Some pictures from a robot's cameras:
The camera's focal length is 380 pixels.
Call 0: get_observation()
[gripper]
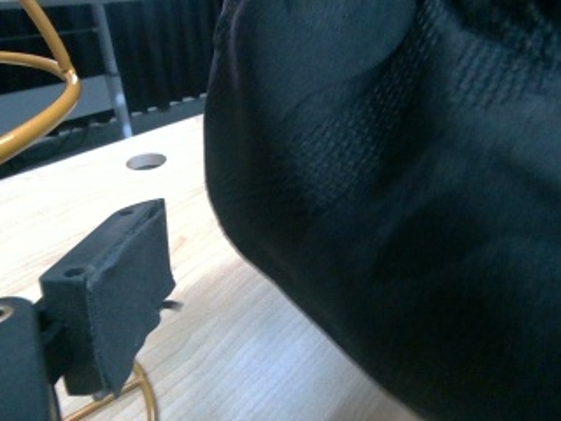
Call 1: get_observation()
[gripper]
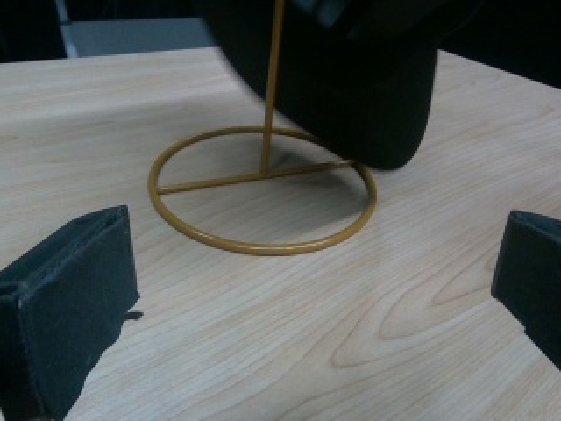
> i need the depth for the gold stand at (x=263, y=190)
roughly 0.266 meters
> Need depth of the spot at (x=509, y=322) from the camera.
roughly 0.190 meters
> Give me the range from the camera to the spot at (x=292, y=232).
roughly 0.231 meters
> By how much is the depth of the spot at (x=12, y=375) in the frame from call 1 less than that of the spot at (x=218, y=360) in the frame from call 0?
0.186 meters
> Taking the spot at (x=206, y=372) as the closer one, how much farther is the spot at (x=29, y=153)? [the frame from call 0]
roughly 1.624 meters
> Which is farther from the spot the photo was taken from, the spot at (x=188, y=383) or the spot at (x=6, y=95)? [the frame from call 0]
the spot at (x=6, y=95)
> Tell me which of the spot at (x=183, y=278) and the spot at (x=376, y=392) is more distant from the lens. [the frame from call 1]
the spot at (x=183, y=278)
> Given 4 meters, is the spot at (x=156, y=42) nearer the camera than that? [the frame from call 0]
yep
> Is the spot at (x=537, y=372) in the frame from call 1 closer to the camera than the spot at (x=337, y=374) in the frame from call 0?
yep
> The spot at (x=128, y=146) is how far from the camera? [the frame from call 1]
roughly 0.303 meters
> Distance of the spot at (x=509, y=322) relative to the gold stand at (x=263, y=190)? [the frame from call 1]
roughly 0.163 meters
